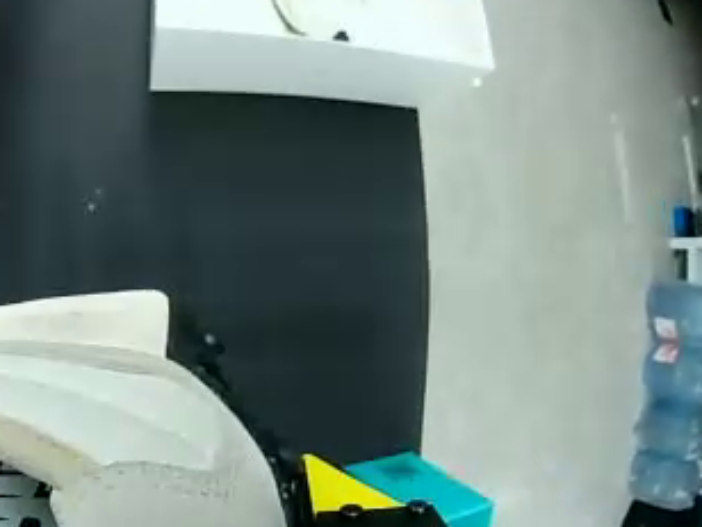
> distance from camera to the mat at [105, 183]?
Around 40.3 centimetres
> Say which is more distant from the camera: the spot at [609, 468] or the spot at [188, 133].
The spot at [609, 468]
> What's the depth to the spot at [434, 49]?
Around 40.5 centimetres
> So which is further, the spot at [206, 17] or the spot at [630, 258]?
The spot at [630, 258]
> How far into the scene is the spot at [573, 359], counting from the camera?
Around 183.8 centimetres
> Please report the distance between the lens and the spot at [317, 101].
Around 49.9 centimetres
